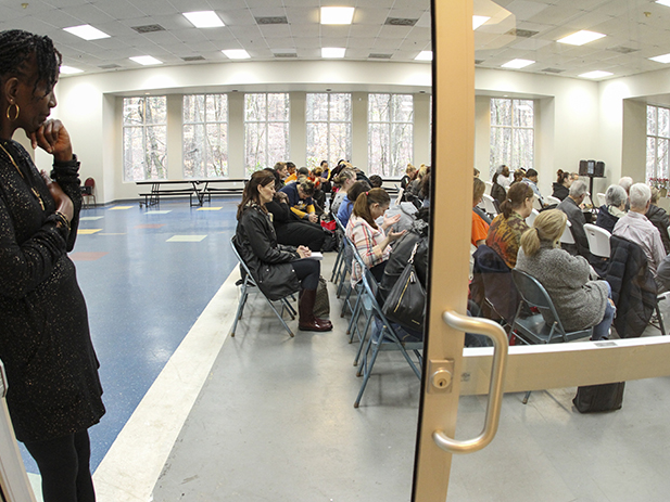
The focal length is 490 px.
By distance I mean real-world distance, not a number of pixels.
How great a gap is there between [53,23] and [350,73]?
7480 mm

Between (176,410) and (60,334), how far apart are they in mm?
1467

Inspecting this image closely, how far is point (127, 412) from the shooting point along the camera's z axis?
2558 millimetres

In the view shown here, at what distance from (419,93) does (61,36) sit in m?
9.63

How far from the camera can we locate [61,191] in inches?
51.7

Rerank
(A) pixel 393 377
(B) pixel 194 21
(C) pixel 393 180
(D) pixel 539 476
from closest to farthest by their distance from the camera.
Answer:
1. (D) pixel 539 476
2. (A) pixel 393 377
3. (B) pixel 194 21
4. (C) pixel 393 180

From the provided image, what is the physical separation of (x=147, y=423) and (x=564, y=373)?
2112 millimetres

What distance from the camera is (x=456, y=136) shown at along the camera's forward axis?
32.3 inches

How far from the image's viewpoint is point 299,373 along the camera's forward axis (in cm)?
299

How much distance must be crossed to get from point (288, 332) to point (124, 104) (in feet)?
49.3

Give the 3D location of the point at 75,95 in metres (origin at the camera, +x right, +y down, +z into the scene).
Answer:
(-7.92, -4.74, 14.99)

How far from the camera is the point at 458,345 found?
2.84ft

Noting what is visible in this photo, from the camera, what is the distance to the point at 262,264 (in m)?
3.54

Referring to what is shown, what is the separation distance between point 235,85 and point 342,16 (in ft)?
18.2

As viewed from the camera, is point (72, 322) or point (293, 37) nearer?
point (72, 322)

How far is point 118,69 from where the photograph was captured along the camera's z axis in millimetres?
14643

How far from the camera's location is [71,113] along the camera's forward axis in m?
15.0

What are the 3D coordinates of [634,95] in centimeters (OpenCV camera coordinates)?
(68, -35, 110)

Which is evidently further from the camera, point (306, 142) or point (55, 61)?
point (306, 142)

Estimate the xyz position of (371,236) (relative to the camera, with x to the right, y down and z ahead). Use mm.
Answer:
(268, -102, 3528)

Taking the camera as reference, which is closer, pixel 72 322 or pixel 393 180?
pixel 72 322

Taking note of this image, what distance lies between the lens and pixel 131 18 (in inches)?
380

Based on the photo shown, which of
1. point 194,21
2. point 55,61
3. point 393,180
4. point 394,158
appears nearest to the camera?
point 55,61
